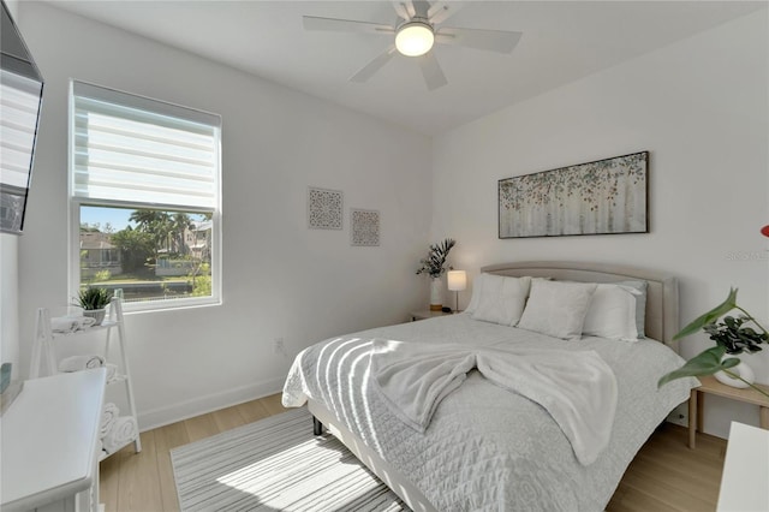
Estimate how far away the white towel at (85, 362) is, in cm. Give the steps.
Endpoints: (58, 366), (105, 358)
Physical size ≈ 28.0 cm
Apparent size = sqrt((105 - 58)^2 + (366 - 358)^2) = 48 px
Focal length ≈ 320 px
Distance = focal length * physical size / apparent size = 320 * 28.0 / 48 = 186.7 cm
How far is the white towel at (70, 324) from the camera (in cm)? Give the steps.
Endpoints: (50, 324), (95, 324)
Physical size ≈ 25.0 cm
Apparent size = 95 - 50 = 45 px
Distance = focal length * physical size / apparent size = 320 * 25.0 / 45 = 177.8 cm
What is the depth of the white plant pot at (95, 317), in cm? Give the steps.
Endpoints: (82, 314), (106, 314)
Physical size ≈ 13.8 cm
Apparent size = 106 - 82 = 24 px
Distance = focal length * physical size / apparent size = 320 * 13.8 / 24 = 184.0 cm
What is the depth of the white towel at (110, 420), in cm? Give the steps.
Endpoints: (110, 402), (103, 438)
Physical size ≈ 22.0 cm
Apparent size = sqrt((110 - 103)^2 + (438 - 402)^2) = 37 px
Distance = focal length * physical size / apparent size = 320 * 22.0 / 37 = 190.3 cm
